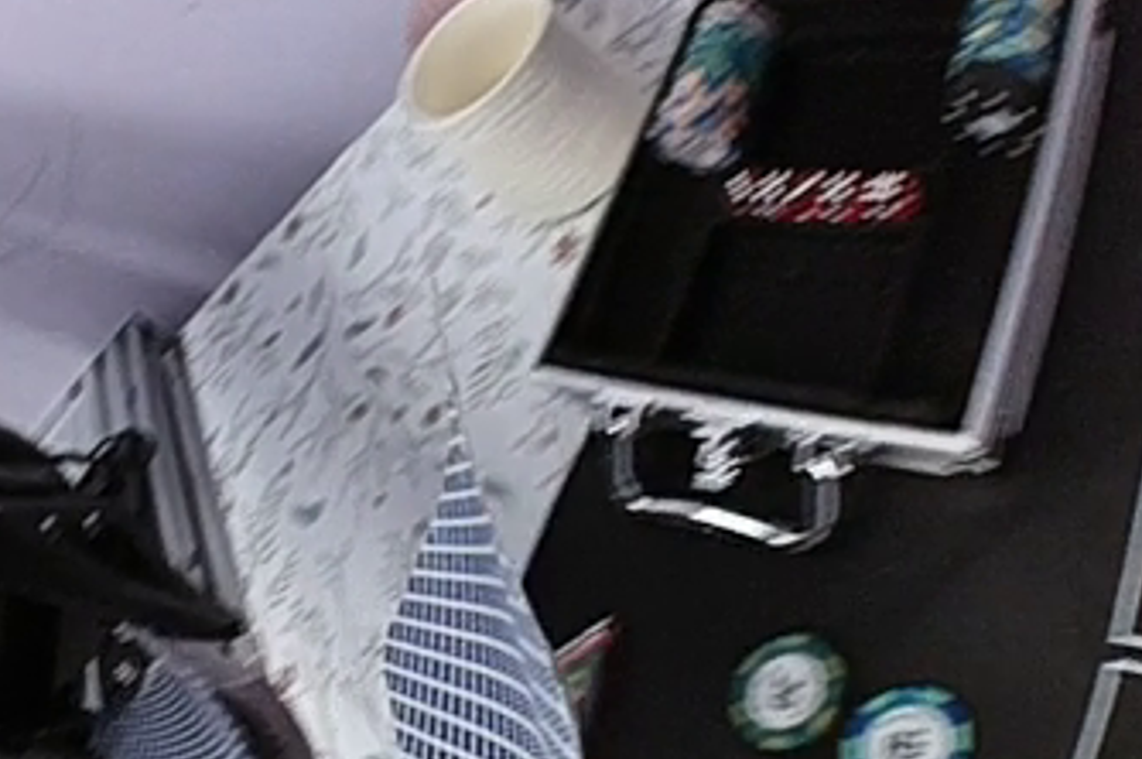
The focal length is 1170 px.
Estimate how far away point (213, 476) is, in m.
0.658
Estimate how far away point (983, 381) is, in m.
0.359
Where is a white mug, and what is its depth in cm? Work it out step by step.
Pixel: (507, 87)
Edge pixels: (460, 158), (592, 49)
Span in the image = sqrt((592 - 460)^2 + (158 - 49)^2) = 171 px
True span: about 8.0 cm
Distance = focal length * true span / span in the image = 1170 * 8.0 / 171 = 54.7 cm
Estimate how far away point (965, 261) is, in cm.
41.0
